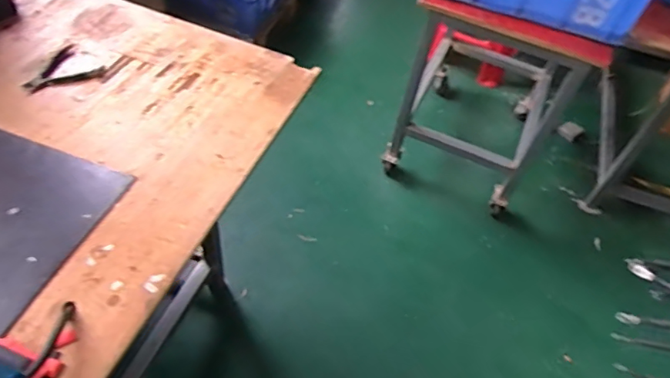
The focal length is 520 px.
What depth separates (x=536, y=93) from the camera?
194.4cm

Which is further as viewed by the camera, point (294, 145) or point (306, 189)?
point (294, 145)

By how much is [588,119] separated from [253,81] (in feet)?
5.35

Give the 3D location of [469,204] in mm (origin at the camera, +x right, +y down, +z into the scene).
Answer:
(461, 51, 1776)

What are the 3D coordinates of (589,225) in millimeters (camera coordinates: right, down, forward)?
(893, 128, 1817)

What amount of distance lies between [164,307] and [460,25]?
1.08m

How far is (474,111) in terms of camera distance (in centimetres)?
219.0

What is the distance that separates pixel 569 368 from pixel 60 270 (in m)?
1.36

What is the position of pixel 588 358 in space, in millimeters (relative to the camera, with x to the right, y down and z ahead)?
(735, 489, 1500)

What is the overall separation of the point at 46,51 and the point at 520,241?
144.0 centimetres

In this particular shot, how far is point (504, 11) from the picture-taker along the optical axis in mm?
1339

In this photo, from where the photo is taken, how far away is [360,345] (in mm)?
1481

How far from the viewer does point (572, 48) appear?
52.50 inches

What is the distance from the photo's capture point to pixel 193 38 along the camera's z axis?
1.12 meters

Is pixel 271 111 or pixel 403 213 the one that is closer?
pixel 271 111

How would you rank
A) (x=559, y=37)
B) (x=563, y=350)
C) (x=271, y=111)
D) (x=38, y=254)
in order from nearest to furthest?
(x=38, y=254)
(x=271, y=111)
(x=559, y=37)
(x=563, y=350)

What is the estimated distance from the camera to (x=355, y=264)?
5.374 ft

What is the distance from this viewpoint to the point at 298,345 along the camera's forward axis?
1.46 m

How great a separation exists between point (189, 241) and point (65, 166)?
0.27m

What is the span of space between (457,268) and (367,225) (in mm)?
322

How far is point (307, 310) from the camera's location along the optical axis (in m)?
1.53

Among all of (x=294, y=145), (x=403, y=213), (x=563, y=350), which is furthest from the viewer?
(x=294, y=145)
